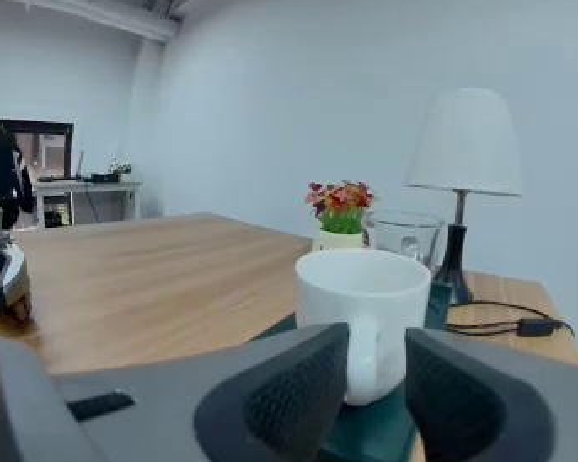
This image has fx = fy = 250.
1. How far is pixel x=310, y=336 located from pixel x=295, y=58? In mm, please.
Close to 1608 mm.
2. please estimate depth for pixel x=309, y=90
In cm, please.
About 128.9 cm.
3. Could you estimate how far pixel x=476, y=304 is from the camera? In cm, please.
Estimated at 35.1 cm.
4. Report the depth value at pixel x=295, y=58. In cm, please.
Maybe 132.5 cm.
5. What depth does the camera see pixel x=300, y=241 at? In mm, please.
760 mm or so.
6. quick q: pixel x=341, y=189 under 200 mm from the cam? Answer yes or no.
no
